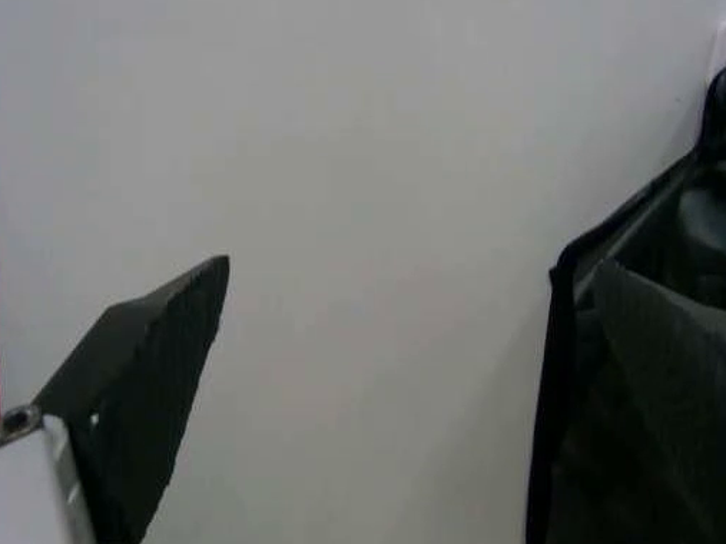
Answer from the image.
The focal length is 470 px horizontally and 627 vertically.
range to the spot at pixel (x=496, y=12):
44.1 cm
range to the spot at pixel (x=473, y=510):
51.6 cm
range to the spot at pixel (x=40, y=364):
52.2 cm
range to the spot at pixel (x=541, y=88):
44.8 cm
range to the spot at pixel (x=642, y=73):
43.9 cm
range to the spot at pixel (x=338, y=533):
53.0 cm
